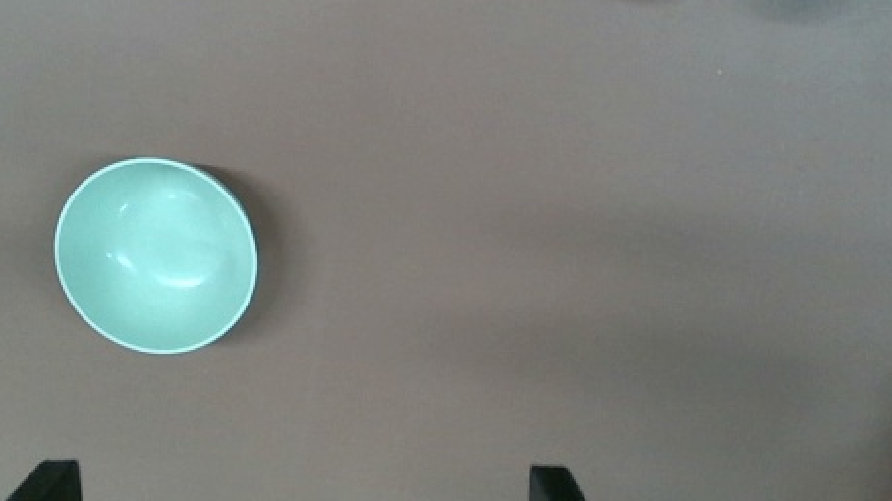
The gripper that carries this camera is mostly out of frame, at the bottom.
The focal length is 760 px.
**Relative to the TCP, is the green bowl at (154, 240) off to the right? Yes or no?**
no

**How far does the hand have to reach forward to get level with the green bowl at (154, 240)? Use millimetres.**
390

